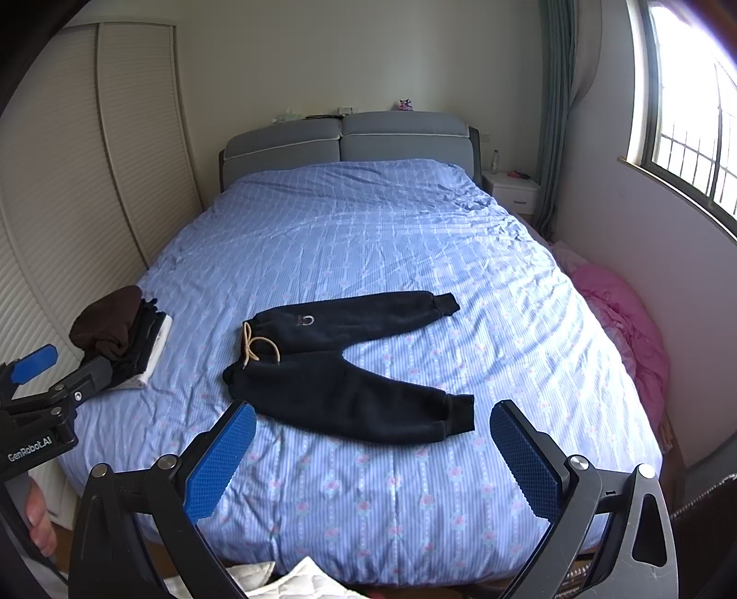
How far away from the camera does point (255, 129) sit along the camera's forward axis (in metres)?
1.76

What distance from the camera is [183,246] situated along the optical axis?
111.4 centimetres

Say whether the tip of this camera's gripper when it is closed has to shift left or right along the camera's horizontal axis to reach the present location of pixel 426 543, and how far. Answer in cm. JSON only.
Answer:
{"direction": "right", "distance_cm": 9.0}

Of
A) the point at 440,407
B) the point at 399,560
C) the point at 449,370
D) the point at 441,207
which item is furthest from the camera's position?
the point at 441,207

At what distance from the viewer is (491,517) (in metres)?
0.35

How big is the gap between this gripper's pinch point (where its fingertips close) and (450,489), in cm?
39.1

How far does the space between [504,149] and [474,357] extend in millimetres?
2153

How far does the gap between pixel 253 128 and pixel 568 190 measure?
8.045ft

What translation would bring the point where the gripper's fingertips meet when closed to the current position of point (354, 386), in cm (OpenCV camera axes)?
(-3.2, 9.6, 41.3)

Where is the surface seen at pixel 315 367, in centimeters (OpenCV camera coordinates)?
(-11.2, 10.1, 57.1)

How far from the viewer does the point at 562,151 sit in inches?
56.77

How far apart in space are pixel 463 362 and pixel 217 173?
2.46m

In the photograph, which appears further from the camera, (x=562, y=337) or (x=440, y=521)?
(x=562, y=337)

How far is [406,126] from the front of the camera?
1615 mm

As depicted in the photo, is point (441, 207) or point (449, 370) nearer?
point (449, 370)

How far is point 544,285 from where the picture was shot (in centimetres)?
76.4

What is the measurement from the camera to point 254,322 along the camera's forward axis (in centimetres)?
66.2

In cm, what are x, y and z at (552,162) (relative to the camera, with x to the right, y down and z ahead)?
(132.8, -113.5, 153.7)

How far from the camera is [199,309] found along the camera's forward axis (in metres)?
0.76

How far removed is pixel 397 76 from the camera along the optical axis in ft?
5.01

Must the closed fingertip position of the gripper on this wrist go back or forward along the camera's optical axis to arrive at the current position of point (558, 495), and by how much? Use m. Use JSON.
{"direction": "back", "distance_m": 0.074}

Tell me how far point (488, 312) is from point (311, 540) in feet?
2.11

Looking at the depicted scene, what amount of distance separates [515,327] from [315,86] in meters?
2.11

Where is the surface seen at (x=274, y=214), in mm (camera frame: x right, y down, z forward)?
(-449, -484, 1220)

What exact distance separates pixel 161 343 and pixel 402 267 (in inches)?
29.69

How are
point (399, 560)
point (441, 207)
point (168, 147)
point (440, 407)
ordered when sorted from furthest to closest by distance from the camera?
1. point (168, 147)
2. point (441, 207)
3. point (440, 407)
4. point (399, 560)

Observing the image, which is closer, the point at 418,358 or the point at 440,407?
the point at 440,407
